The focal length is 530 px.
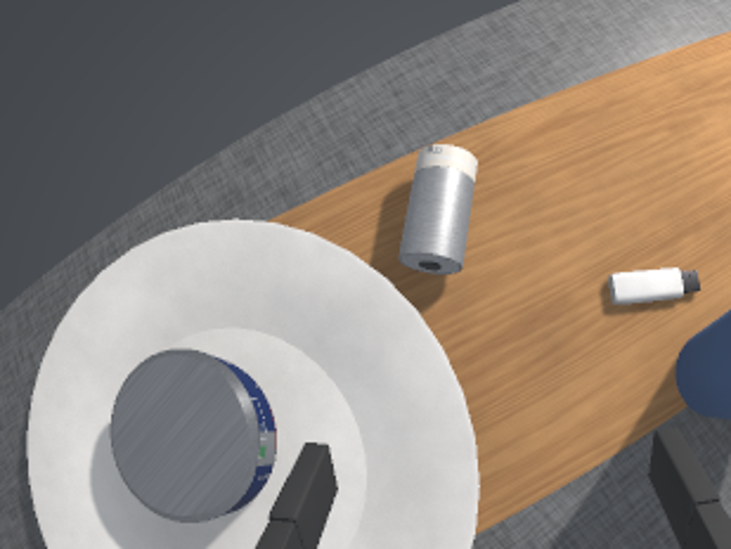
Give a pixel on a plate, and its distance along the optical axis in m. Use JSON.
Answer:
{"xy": [315, 386], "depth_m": 0.271}

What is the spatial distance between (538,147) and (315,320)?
0.16 m

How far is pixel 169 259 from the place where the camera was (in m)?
0.29

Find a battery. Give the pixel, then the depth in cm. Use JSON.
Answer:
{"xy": [438, 209], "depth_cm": 25.8}

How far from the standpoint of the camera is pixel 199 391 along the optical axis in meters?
0.24

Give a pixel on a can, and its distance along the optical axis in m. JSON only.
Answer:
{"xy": [192, 436], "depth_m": 0.237}

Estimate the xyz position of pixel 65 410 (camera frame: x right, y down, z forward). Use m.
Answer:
(-0.181, 0.078, 0.277)

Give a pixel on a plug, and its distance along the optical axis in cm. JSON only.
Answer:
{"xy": [651, 285], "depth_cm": 25.5}

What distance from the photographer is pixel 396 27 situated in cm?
140.1

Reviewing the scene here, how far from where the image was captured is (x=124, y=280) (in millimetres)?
288

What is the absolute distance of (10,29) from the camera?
5.643 ft

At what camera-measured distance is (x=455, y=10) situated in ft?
4.58

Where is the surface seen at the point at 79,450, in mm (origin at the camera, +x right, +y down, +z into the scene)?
(-173, 100, 273)

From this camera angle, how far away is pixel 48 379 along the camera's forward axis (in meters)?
0.28

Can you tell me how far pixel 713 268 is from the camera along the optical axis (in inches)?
10.21
